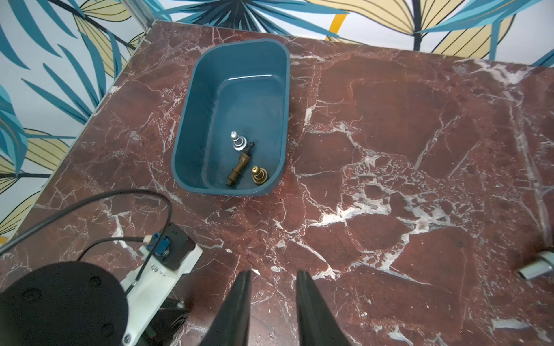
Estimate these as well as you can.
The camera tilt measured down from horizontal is 69°.
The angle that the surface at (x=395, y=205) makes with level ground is 0°.
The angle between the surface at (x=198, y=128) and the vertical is 8°.
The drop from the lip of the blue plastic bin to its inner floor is 63 mm.
